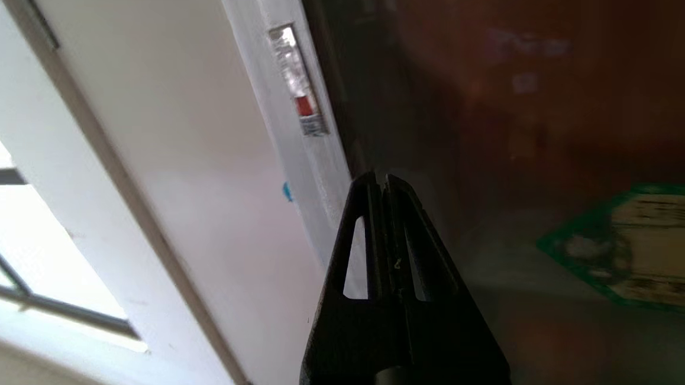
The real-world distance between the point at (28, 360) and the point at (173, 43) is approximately 2.666 meters.
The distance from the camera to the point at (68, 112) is 0.812 meters.
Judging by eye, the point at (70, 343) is 1.770 meters from the camera.
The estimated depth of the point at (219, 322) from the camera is 1.055 meters.
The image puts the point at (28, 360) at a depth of 2.330 meters.
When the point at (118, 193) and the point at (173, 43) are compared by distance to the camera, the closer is the point at (173, 43).
